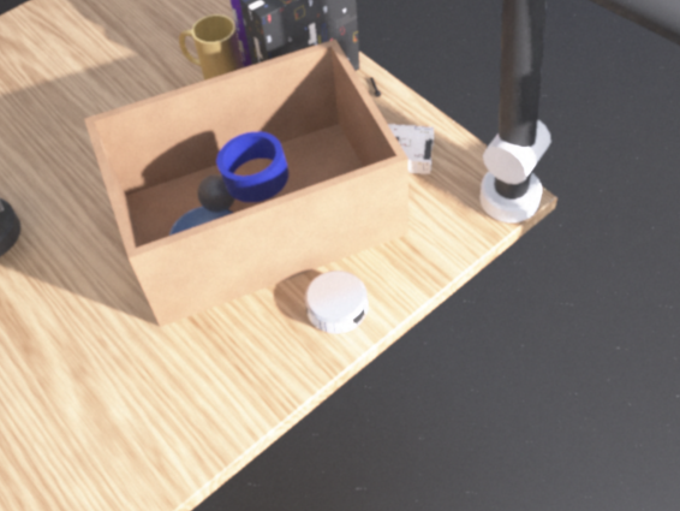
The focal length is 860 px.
How far from the camera would you say the box at 303,11 is? (Unit: feet) Reply in plain English. It's roughly 4.3 ft from the lens.
The ball at 214,194 vs point 494,126: is the first one nearer the camera? Yes.
Between point 494,126 and the box at 303,11, how far is it? (Unit: feet) Reply in plain English. roughly 4.5 ft
i need the depth for point 3,274
(Unit: feet) Reply in plain English. 4.2 ft from the camera.
Does point 263,267 appear closer to the camera than point 578,343 in this picture? Yes.
